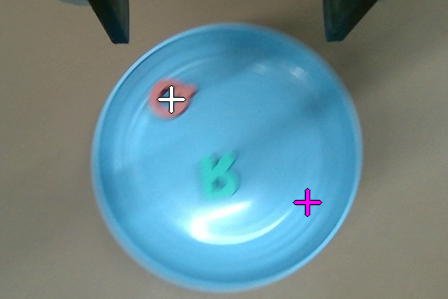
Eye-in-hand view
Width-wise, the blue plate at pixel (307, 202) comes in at 197mm.
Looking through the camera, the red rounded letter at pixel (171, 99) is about 274mm away.
